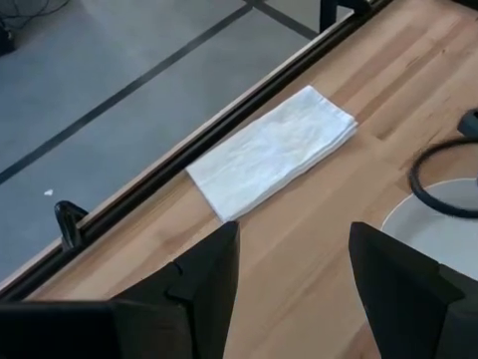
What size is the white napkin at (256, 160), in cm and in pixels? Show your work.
Physical size ≈ 23.5 cm
Edge pixels: (206, 197), (335, 105)
Size in the image = √((335 - 206)² + (197 - 105)²) = 158 px
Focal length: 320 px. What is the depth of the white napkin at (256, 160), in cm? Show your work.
Depth = focal length × physical size / size in the image = 320 × 23.5 / 158 = 47.6 cm
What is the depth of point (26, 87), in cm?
196.9
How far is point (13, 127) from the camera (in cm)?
181.6
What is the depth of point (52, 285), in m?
0.423
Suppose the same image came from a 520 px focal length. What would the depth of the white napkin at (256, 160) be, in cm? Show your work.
Depth = focal length × physical size / size in the image = 520 × 23.5 / 158 = 77.3 cm
